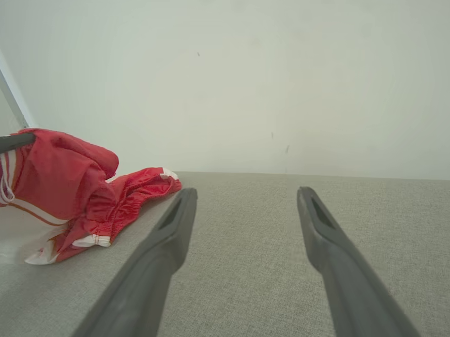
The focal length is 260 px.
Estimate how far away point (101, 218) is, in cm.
35.5
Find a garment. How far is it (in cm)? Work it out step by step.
Position in the image: (54, 189)
Endpoints: (21, 147), (99, 245)
Apparent span = sqrt((99 - 21)^2 + (245 - 147)^2) = 125 px
True span: about 14.3 cm
Distance = focal length * true span / apparent span = 260 * 14.3 / 125 = 29.7 cm
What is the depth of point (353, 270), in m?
0.07
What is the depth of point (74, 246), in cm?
33.9
